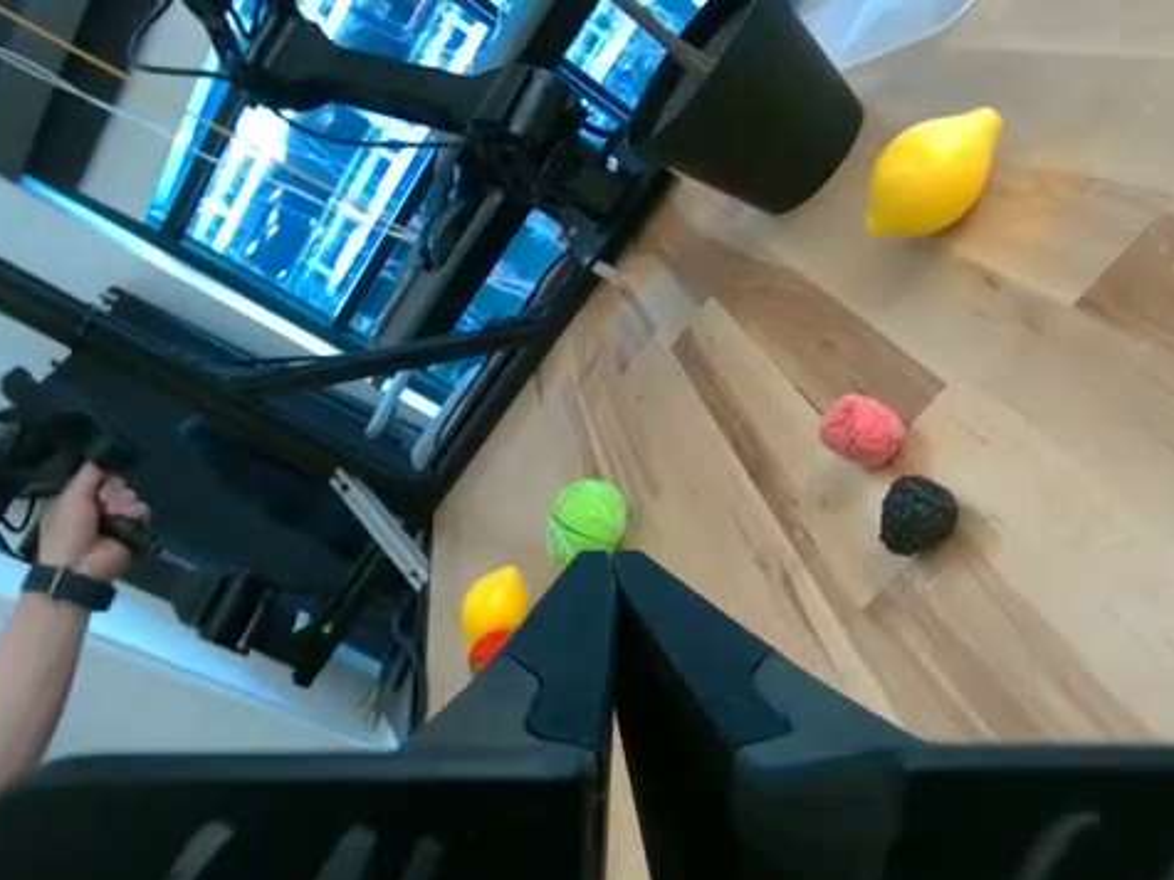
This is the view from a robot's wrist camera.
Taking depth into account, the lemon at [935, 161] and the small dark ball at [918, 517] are 0.166 m apart.
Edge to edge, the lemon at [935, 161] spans 0.045 m.
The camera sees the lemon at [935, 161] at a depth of 0.336 m.
